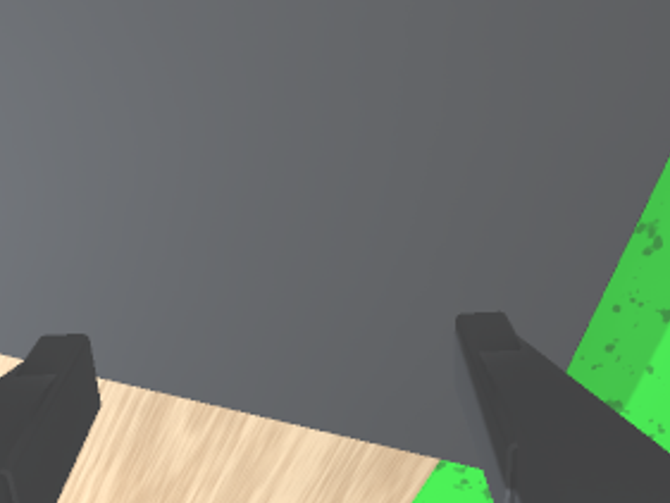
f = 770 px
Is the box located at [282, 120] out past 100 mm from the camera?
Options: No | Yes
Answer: Yes
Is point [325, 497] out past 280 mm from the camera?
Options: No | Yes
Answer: Yes
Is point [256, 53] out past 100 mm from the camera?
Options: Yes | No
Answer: Yes
